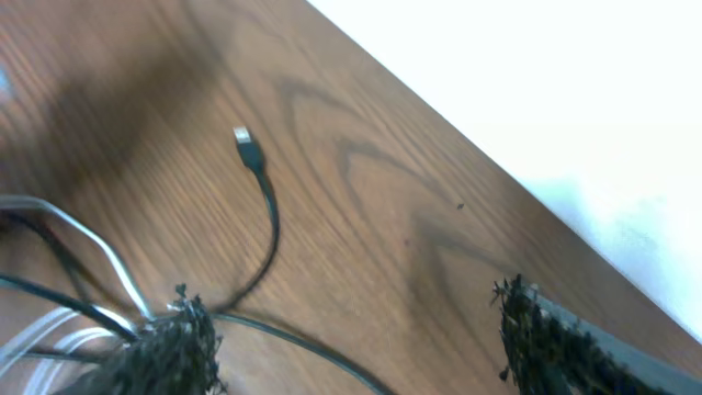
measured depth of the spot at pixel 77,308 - 25.0 centimetres
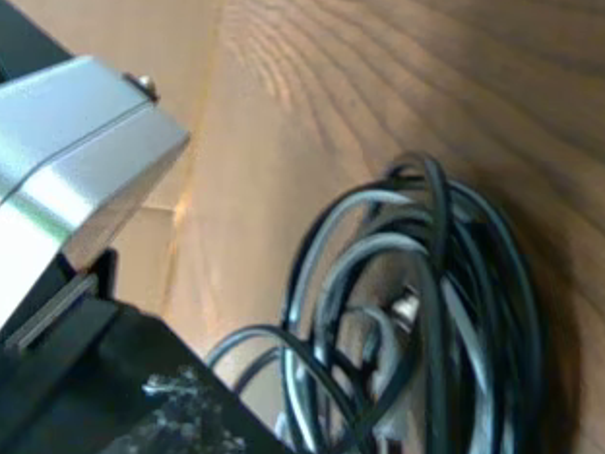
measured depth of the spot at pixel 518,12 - 14.7 centimetres
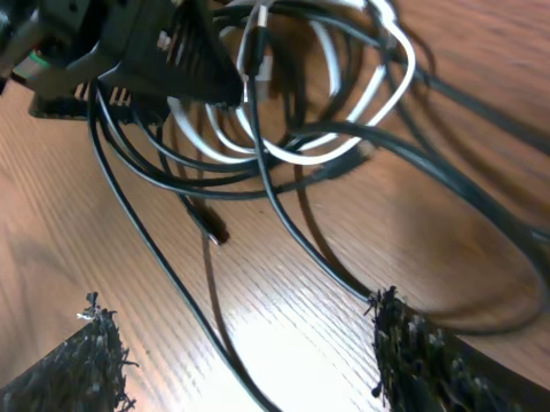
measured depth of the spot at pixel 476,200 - 16.5 centimetres
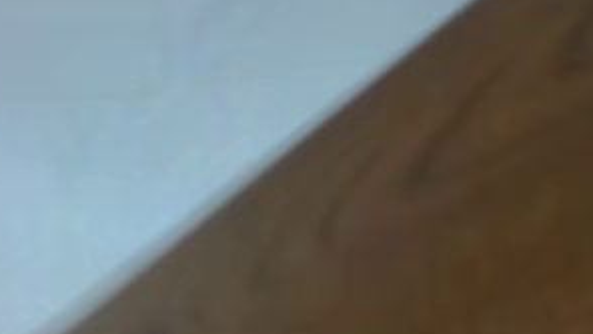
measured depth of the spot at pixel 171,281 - 72.9 centimetres
